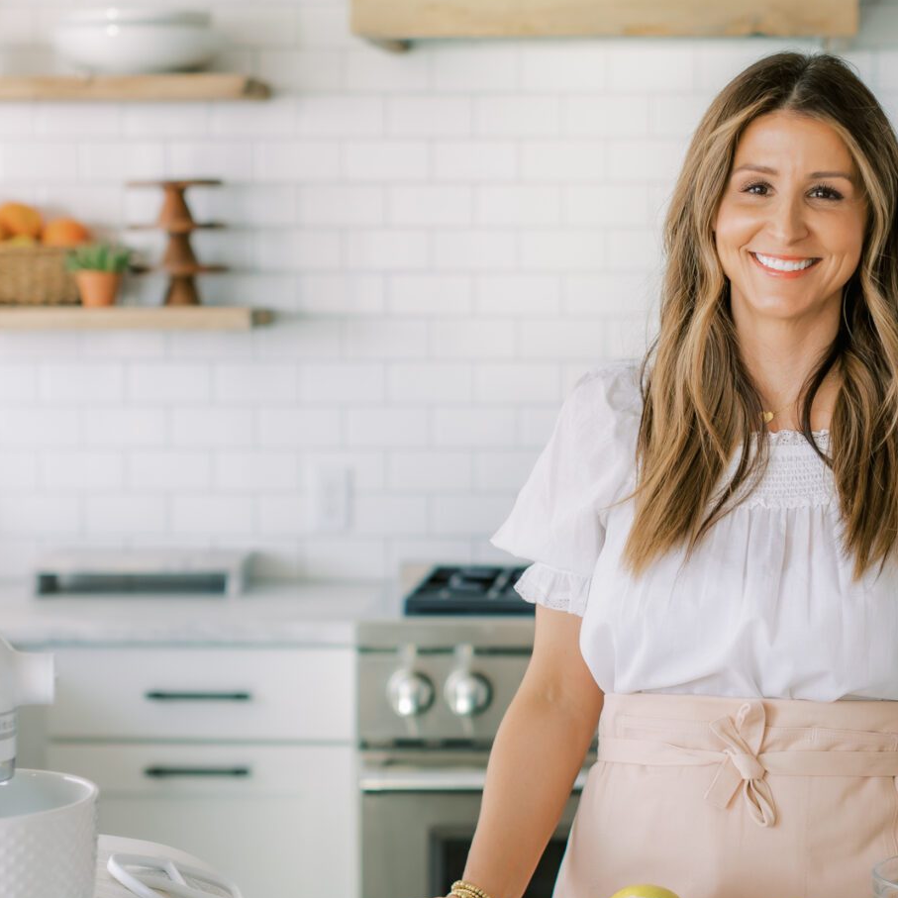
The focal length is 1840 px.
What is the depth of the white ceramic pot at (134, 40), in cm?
384.2
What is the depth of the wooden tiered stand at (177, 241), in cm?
395.3
